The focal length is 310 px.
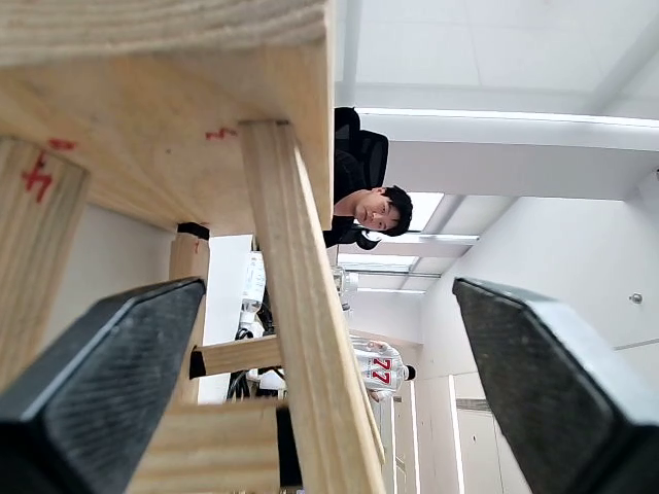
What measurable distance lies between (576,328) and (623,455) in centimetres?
2.3

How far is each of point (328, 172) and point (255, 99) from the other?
0.187 ft

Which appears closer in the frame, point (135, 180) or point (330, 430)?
point (330, 430)

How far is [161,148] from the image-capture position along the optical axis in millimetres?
108

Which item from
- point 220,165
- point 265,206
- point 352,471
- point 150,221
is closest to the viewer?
point 352,471

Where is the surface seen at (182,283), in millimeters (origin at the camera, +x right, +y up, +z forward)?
(-42, -5, 90)

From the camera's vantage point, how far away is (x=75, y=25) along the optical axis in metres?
0.07

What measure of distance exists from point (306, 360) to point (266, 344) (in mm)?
178

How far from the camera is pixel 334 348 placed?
6.9cm

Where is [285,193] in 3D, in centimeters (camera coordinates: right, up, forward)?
(-1.2, 1.9, 8.3)

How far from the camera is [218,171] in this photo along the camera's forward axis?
12.6 centimetres

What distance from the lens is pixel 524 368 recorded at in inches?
2.61

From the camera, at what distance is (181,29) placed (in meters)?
0.07

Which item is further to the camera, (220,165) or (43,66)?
(220,165)

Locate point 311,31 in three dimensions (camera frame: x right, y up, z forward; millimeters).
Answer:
(-4, 49, 65)

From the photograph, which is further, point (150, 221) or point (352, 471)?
point (150, 221)

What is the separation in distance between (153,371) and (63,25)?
0.08 meters

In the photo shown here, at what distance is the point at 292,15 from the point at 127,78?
0.138 feet

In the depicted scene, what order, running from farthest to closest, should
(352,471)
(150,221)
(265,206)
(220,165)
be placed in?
(150,221)
(220,165)
(265,206)
(352,471)

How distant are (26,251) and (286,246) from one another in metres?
0.11

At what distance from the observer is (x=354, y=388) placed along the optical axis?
0.07 m

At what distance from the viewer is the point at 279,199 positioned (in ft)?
0.27

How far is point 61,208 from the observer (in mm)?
120
